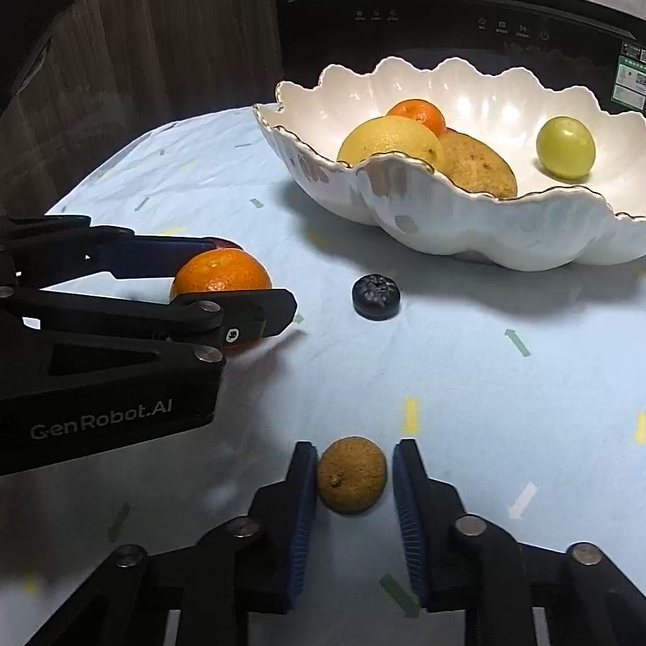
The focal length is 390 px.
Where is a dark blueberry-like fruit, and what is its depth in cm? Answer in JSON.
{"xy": [374, 292], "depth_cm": 16.6}
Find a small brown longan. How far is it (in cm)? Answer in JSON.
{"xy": [353, 463], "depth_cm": 11.0}
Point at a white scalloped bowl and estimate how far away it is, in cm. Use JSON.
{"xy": [634, 198], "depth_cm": 19.8}
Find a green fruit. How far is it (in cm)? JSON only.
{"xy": [564, 144], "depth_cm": 22.0}
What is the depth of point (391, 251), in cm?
20.2
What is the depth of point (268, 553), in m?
0.073
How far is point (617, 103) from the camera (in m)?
0.323
